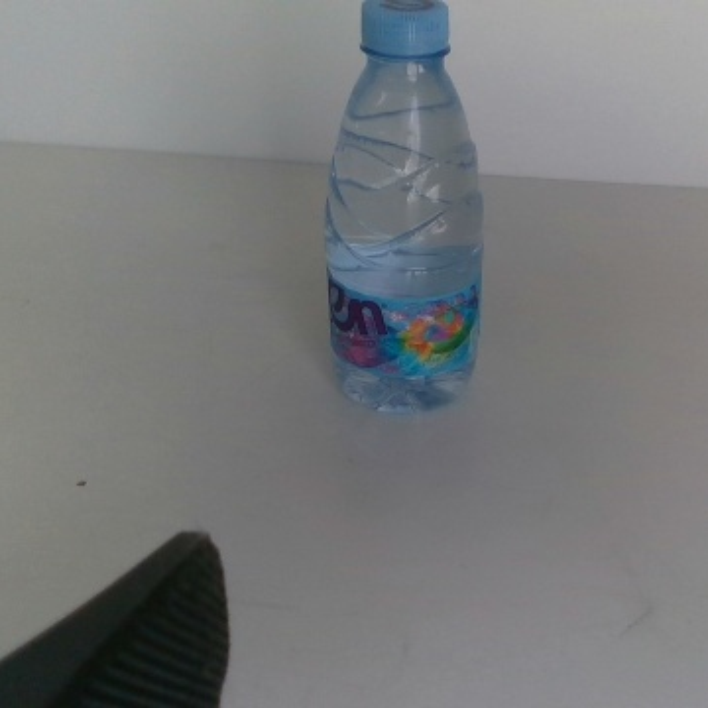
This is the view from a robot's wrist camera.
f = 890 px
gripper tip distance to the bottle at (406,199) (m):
0.24
